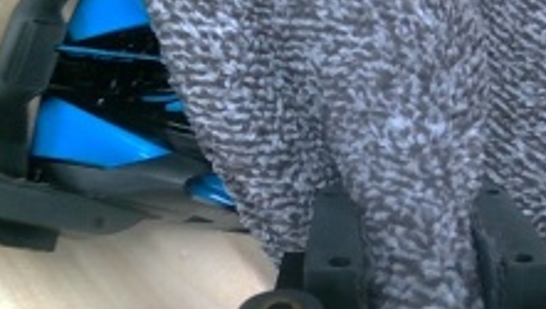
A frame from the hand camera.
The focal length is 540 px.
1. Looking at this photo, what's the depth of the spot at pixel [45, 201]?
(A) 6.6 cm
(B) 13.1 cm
(B) 13.1 cm
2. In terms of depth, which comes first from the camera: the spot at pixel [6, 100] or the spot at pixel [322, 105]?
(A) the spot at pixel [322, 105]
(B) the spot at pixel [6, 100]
(A) the spot at pixel [322, 105]
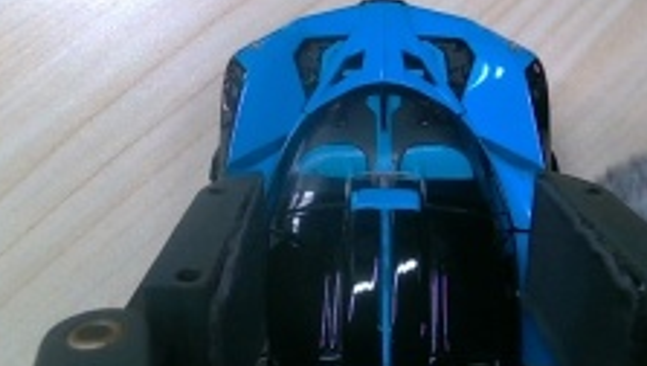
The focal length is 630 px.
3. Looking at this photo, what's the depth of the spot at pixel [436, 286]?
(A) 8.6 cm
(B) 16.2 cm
(A) 8.6 cm
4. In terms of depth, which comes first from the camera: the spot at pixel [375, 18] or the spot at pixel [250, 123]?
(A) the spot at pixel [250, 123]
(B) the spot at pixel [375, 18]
(A) the spot at pixel [250, 123]
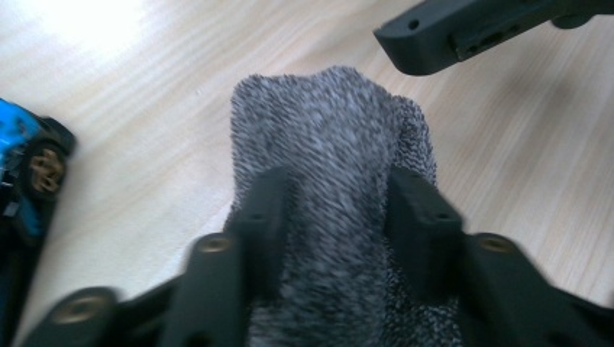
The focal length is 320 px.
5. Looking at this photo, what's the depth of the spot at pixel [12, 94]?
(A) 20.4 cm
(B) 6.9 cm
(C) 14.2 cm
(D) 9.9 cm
(C) 14.2 cm
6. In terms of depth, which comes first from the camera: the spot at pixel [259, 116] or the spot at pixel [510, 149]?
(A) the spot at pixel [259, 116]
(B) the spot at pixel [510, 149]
(A) the spot at pixel [259, 116]
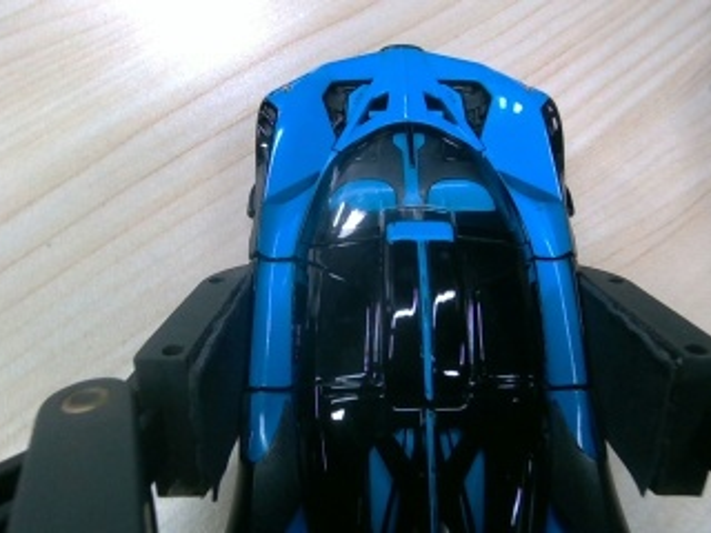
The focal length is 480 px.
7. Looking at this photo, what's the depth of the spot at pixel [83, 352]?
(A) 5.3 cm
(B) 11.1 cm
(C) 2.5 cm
(B) 11.1 cm
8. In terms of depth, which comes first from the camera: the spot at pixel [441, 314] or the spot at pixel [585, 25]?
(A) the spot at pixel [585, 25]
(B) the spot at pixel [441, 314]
(B) the spot at pixel [441, 314]
